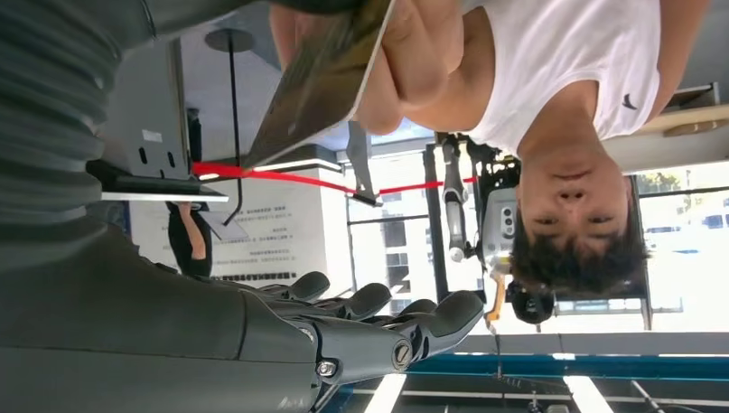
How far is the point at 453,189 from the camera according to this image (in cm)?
188.9

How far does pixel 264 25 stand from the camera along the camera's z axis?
7.202 ft

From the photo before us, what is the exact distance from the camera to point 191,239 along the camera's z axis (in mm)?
2190

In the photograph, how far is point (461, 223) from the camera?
186.7cm
